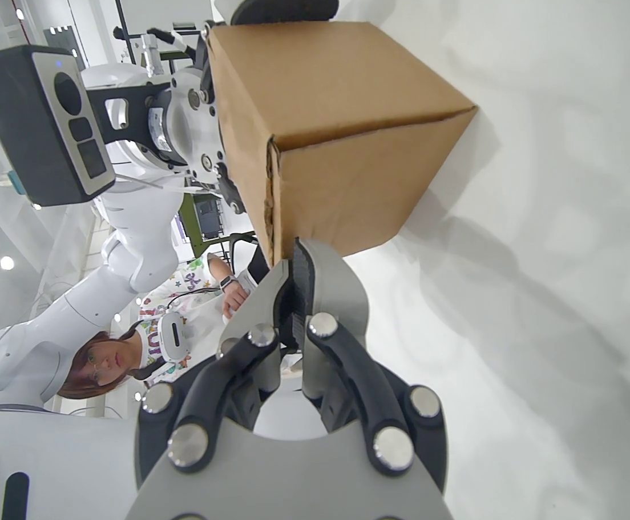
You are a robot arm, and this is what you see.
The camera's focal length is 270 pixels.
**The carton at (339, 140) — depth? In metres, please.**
Roughly 0.081 m.

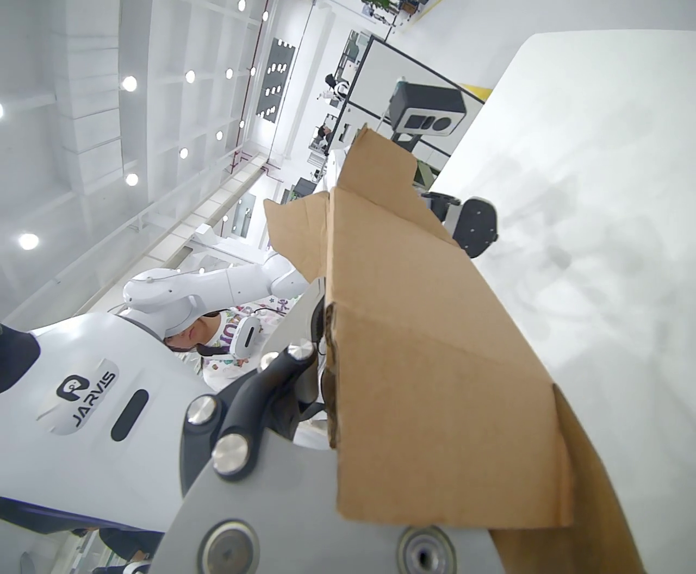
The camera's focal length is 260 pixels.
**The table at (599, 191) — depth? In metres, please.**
Roughly 0.235 m.

